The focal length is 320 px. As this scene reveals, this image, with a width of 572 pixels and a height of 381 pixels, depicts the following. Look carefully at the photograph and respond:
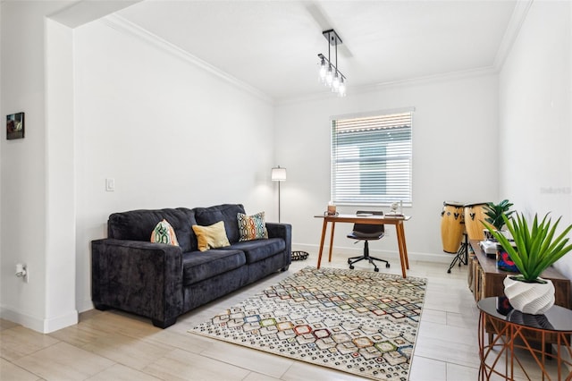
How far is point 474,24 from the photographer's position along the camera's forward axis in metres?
3.25

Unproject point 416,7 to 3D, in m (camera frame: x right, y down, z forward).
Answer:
(1.19, -1.67, 2.94)

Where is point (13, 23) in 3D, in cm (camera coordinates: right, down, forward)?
(-220, -135, 261)

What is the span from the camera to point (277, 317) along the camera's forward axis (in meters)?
2.65

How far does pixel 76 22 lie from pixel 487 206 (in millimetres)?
4438

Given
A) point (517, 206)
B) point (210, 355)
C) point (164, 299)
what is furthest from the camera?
point (517, 206)

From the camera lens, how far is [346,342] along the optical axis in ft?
7.32

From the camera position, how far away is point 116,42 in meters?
3.15

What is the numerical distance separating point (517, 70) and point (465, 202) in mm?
1864

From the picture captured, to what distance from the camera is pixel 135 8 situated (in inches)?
116

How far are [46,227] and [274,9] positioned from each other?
2625 mm

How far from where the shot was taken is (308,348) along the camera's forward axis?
214cm

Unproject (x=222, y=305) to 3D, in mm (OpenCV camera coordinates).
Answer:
(-581, 1060, 2971)

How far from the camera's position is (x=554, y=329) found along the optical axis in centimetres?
135

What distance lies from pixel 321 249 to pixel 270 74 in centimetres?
258

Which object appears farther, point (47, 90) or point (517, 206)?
point (517, 206)

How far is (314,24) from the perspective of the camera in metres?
3.22

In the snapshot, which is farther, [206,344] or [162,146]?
[162,146]

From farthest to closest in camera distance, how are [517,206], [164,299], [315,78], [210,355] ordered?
[315,78], [517,206], [164,299], [210,355]

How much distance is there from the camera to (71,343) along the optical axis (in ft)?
7.29

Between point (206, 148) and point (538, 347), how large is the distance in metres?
3.82

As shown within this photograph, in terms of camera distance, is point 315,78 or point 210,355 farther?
point 315,78

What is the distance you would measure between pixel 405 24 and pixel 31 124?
3.45 m
